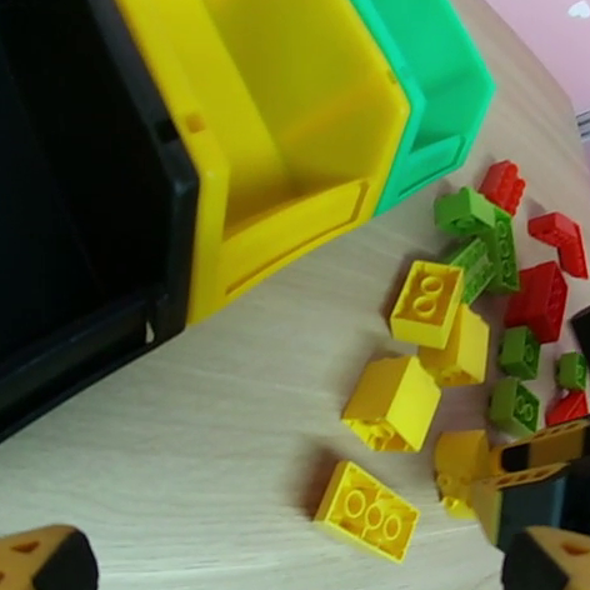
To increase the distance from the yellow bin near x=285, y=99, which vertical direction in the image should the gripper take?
down
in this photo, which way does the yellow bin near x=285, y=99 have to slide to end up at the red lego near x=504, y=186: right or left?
right
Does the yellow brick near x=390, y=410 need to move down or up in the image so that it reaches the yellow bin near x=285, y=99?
up
